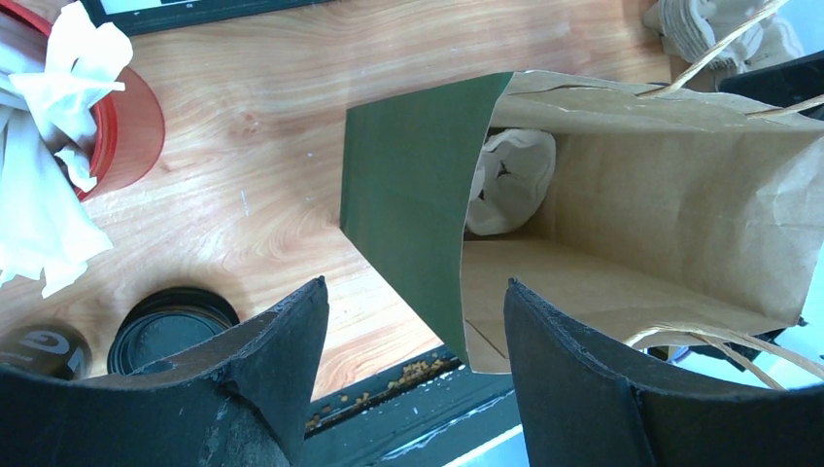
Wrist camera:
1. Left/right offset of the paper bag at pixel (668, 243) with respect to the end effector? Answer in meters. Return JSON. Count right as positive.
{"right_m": 0.18}
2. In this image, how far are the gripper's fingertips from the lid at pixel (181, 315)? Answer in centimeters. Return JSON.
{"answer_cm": 25}
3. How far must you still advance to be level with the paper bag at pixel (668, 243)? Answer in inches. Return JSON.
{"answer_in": 4}
